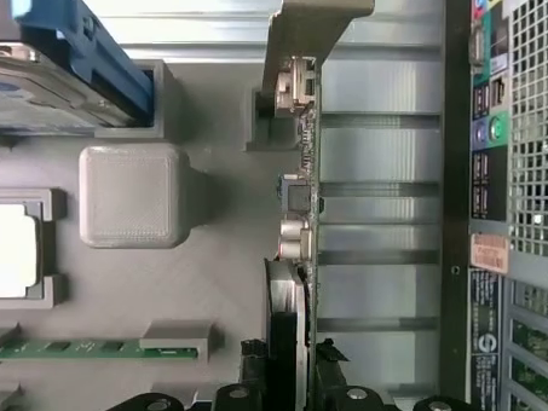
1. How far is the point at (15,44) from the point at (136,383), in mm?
It comes to 208 mm.
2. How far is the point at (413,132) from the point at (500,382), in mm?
It comes to 150 mm.
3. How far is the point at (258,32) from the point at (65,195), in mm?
It comes to 144 mm.
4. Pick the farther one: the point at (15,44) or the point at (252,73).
It would be the point at (252,73).
